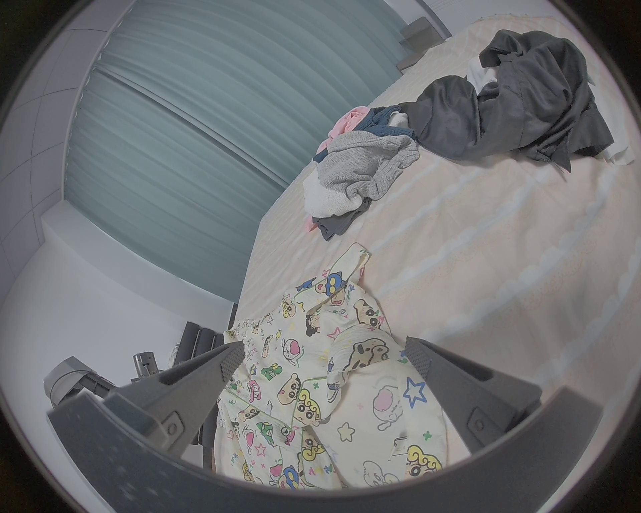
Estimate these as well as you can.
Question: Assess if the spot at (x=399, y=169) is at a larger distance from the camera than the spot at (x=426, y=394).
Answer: yes

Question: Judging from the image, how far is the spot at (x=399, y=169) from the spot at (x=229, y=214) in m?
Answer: 1.509 m

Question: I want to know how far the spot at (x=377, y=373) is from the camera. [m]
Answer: 0.163 m

